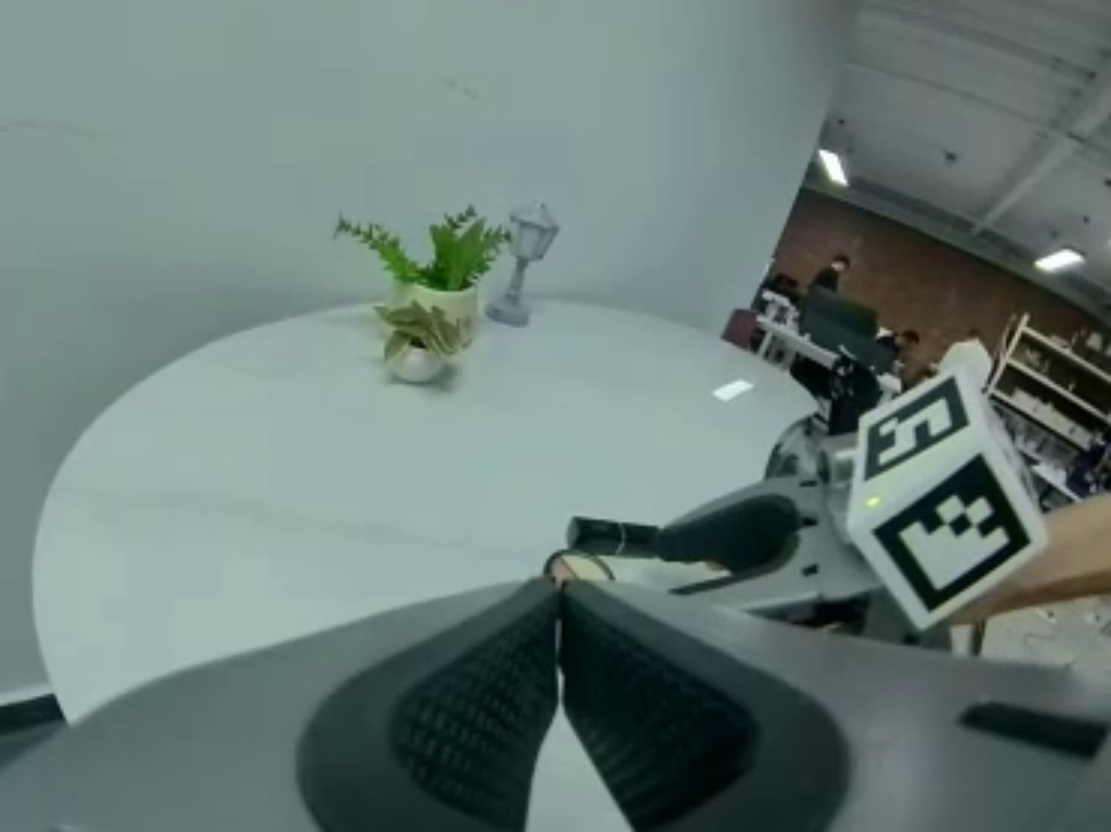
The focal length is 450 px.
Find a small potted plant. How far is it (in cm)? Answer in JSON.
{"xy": [421, 337], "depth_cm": 43.3}
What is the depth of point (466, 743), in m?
0.06
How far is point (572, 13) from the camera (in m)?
0.64
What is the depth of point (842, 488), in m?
0.20
